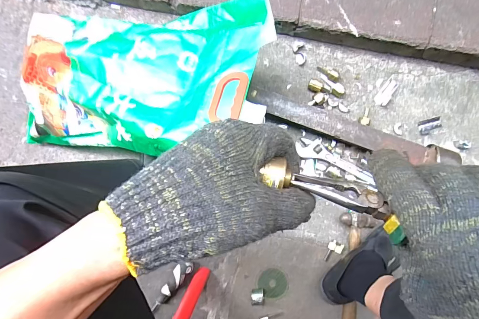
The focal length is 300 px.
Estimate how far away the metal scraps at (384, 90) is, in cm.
72.4
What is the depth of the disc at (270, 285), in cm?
66.8
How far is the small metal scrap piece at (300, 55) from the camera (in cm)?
73.0
